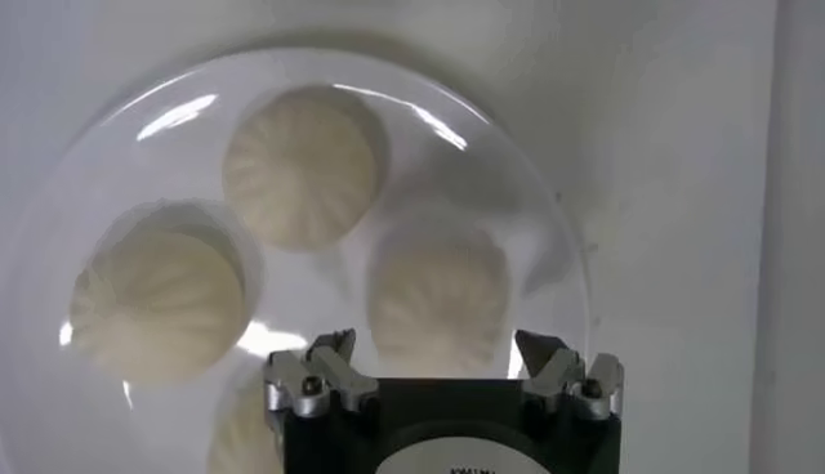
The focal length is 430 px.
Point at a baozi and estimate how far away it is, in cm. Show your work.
Location: (156, 312)
Edge pixels: (93, 259), (221, 355)
Apparent size = √((221 - 93)² + (355 - 259)²) = 160 px
Physical size ≈ 7.6 cm
Depth = focal length × physical size / apparent size = 430 × 7.6 / 160 = 20.4 cm
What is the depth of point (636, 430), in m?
0.27
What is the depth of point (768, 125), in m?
0.28
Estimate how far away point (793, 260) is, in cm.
28.0
